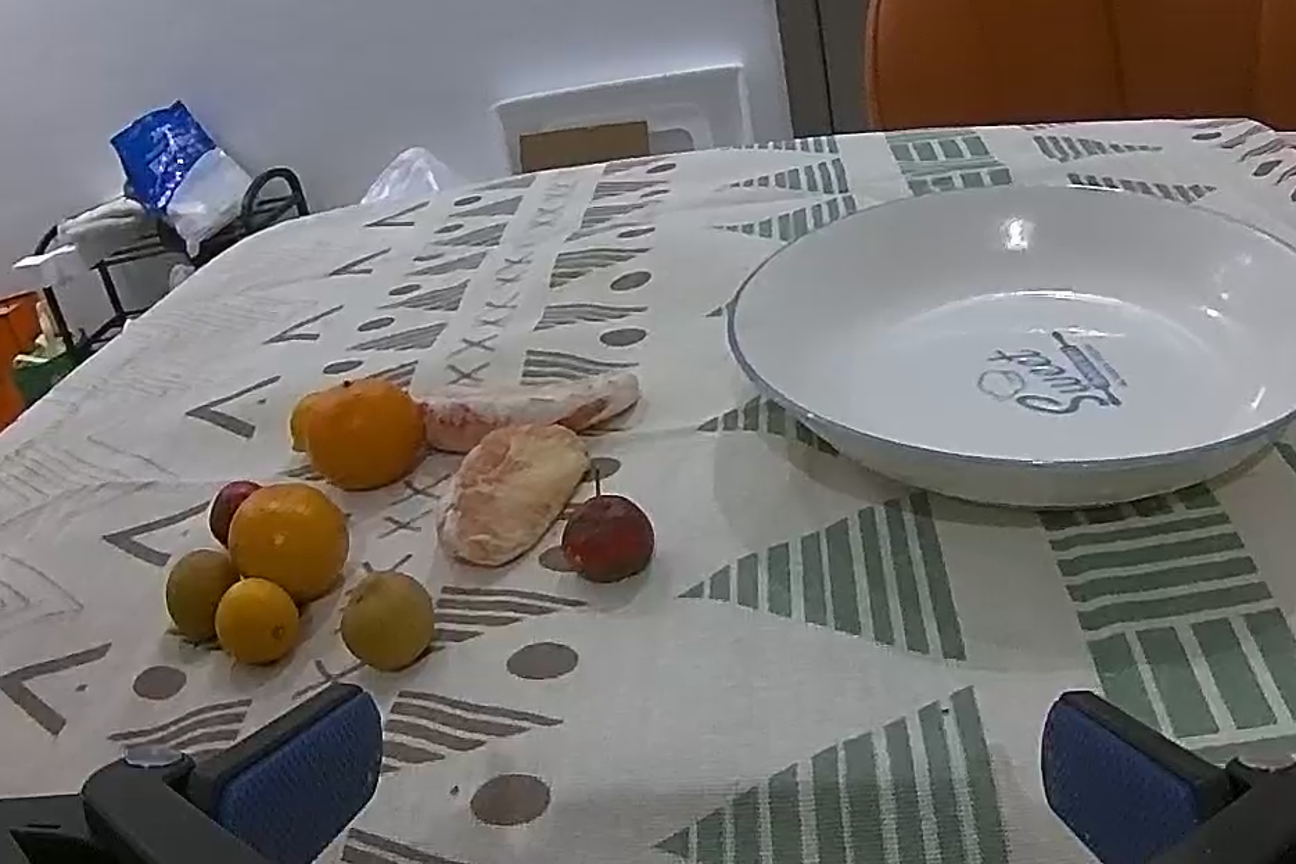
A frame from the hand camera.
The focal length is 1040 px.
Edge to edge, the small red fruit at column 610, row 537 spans twenty-six millimetres.
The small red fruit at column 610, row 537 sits two hundred eighty-nine millimetres from the camera.
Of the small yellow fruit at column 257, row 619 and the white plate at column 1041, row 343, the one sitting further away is the white plate.
